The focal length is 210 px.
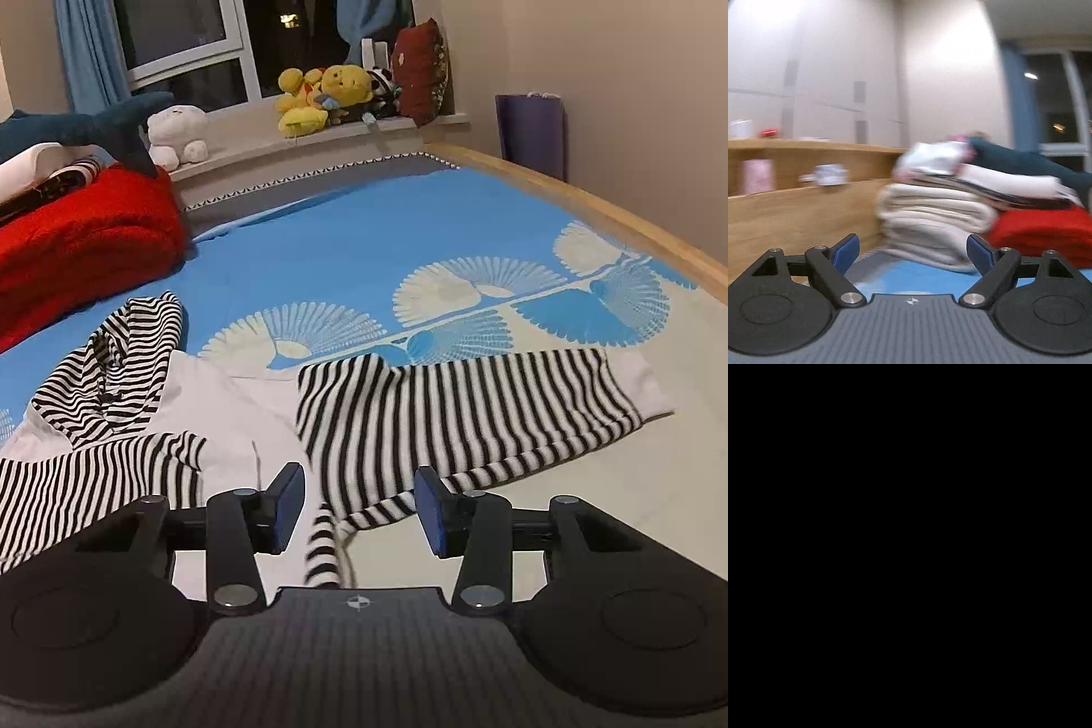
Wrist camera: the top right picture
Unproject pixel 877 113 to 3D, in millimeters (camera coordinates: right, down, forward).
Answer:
(-217, -460, 1335)

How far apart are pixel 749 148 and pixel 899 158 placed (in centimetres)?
90.2

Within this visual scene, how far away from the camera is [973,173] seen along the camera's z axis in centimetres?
98.7

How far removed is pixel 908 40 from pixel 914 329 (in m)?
1.944

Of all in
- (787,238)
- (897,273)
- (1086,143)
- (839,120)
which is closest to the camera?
(787,238)

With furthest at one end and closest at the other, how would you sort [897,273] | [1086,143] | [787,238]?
[1086,143] → [897,273] → [787,238]

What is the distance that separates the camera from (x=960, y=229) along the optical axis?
0.892 meters

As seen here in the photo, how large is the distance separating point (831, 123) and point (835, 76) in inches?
11.20

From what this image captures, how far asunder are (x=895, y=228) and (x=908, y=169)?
0.319m

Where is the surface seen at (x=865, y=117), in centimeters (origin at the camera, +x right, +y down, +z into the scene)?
(-27.6, -40.4, 125.1)

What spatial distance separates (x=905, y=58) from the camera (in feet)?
5.046

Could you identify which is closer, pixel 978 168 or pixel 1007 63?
pixel 978 168

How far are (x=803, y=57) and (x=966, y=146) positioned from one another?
3.254 feet

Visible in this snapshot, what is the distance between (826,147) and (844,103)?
1.240 ft

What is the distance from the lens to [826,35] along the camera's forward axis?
37.04 inches

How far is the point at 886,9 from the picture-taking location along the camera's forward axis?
4.502 ft

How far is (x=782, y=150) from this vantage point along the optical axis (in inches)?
29.04

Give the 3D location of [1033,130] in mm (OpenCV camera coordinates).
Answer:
(1112, -473, 1614)

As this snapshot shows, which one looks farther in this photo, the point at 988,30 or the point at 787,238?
the point at 988,30

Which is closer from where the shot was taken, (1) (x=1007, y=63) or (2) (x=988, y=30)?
(2) (x=988, y=30)

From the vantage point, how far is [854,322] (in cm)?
4.7

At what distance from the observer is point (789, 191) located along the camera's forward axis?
2.429 feet

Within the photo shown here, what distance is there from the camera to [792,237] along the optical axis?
0.738m
